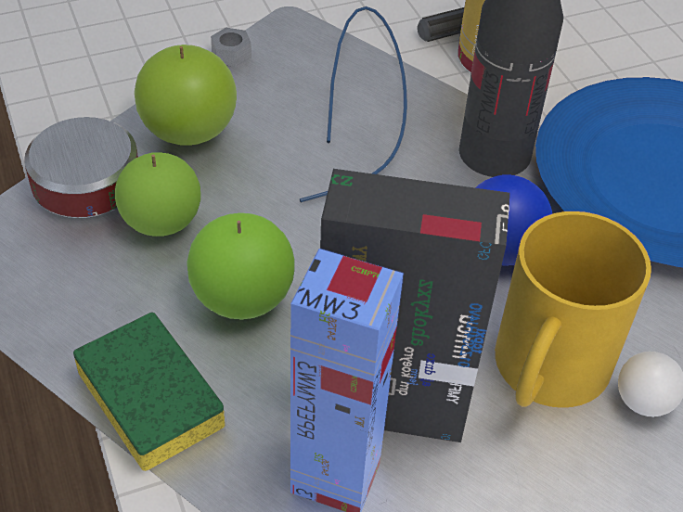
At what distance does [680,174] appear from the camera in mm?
857

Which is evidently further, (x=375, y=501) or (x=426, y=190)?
(x=375, y=501)

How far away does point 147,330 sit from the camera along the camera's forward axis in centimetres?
70.6

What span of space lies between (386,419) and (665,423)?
18.8cm

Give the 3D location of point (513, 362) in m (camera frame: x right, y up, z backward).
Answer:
(0.114, -0.071, -0.700)

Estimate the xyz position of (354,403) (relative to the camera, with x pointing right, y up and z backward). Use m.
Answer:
(0.007, -0.078, -0.560)

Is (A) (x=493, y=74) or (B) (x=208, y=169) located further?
(B) (x=208, y=169)

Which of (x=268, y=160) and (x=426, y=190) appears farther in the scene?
(x=268, y=160)

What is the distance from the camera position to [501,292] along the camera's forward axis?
77.2cm

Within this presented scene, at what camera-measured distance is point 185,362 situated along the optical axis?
69.0 centimetres

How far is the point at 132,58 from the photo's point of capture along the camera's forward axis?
3.079ft

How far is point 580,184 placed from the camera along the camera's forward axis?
83.7 cm

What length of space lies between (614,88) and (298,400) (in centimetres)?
47.8

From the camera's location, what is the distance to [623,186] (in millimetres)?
845

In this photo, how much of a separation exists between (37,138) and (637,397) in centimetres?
48.1

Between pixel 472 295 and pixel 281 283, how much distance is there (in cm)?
17.9

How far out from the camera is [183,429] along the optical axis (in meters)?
0.657
